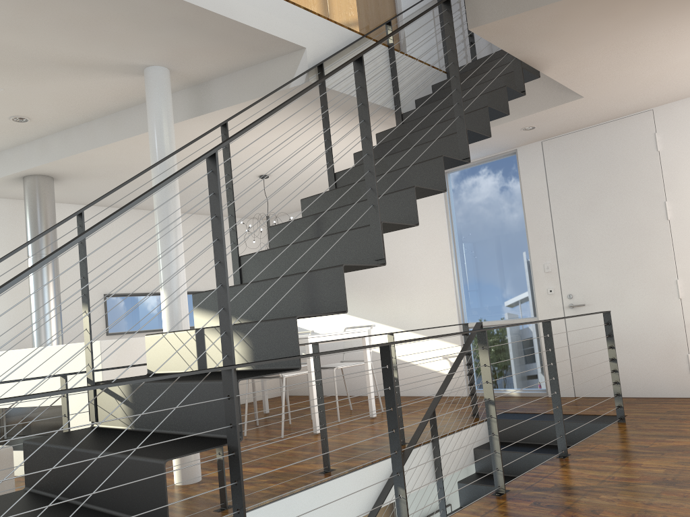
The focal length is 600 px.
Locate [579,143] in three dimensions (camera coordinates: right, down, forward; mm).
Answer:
(1935, -1079, 4936)

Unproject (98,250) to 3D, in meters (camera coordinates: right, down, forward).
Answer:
(-2.42, -0.23, 5.86)

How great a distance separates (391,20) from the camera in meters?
4.08

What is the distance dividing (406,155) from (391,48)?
4.39 feet

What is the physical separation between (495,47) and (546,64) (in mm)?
2085

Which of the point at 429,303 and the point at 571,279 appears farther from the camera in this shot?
the point at 429,303

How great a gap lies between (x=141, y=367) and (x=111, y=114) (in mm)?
1767

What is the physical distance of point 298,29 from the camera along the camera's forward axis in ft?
11.3

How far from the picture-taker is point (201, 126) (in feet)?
13.1

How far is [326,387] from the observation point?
688 centimetres

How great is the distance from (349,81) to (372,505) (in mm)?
2532

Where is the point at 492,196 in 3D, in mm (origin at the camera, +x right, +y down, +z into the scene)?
(1367, -724, 5546)

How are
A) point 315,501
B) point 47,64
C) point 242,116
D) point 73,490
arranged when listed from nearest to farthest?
point 73,490 < point 315,501 < point 47,64 < point 242,116

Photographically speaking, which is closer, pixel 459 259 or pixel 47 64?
pixel 47 64

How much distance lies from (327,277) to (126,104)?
8.63 feet

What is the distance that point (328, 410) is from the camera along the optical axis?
5618 mm

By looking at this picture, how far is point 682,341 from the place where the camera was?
4.43 metres

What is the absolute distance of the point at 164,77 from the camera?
351 cm

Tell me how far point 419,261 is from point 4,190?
12.5ft

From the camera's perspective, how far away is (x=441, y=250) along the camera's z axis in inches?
230

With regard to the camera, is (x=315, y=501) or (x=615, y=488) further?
(x=315, y=501)

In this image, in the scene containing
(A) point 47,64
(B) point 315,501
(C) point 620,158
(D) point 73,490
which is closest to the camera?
(D) point 73,490

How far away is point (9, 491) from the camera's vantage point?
303 cm
